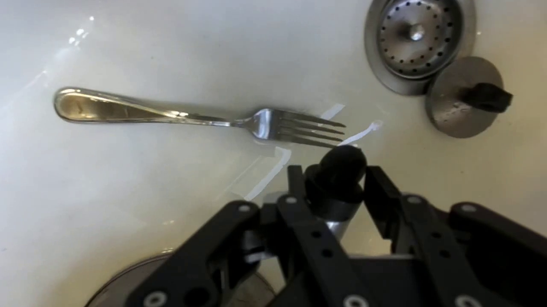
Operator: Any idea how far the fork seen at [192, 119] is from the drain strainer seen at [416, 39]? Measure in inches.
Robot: about 8.2 inches
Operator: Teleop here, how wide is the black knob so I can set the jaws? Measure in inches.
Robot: about 0.9 inches
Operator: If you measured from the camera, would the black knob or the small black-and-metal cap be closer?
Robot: the small black-and-metal cap
